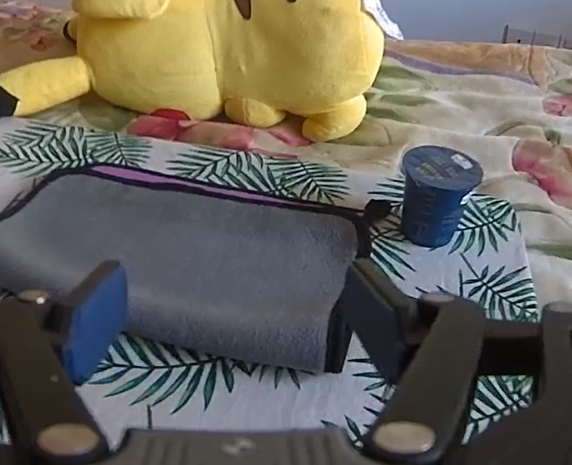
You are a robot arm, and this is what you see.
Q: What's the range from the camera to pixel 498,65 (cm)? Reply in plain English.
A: In this image, the depth of pixel 498,65 is roughly 81.9 cm.
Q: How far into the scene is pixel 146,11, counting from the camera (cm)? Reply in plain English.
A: Judging by eye, pixel 146,11 is 59.4 cm from the camera.
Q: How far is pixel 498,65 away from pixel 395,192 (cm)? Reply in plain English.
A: Measured point to point, pixel 498,65 and pixel 395,192 are 41.8 cm apart.
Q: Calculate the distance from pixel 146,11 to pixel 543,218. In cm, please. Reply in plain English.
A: The distance of pixel 146,11 from pixel 543,218 is about 48.5 cm.
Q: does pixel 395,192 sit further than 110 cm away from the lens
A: nope
